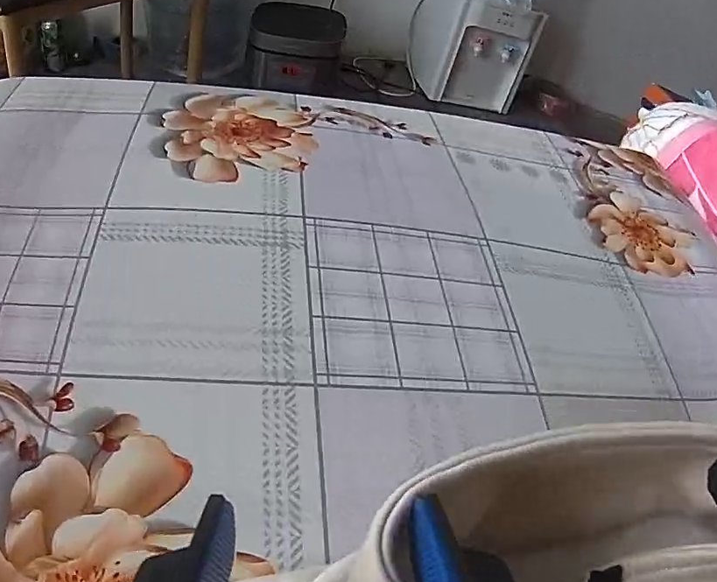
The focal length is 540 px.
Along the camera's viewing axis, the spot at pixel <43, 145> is 10.5 inches out.
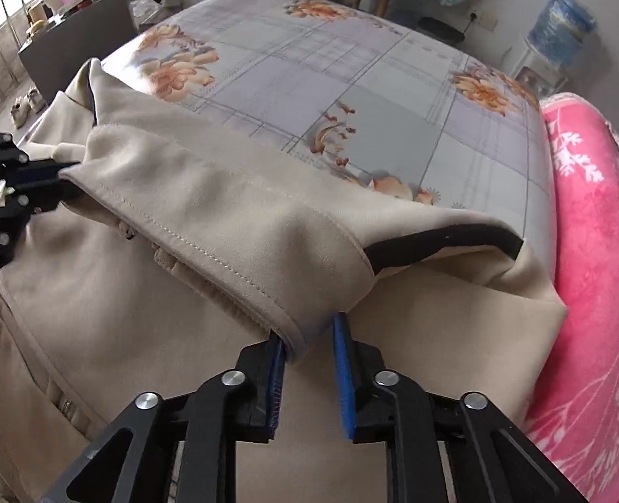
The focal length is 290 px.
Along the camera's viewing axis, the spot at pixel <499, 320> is 5.6 inches out.
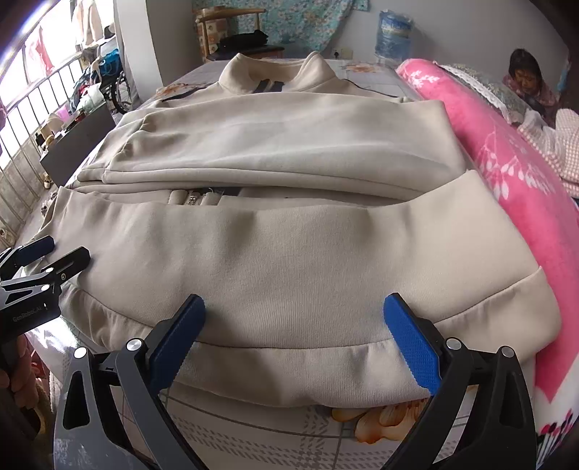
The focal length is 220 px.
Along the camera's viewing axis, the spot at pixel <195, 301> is 3.8 inches out.
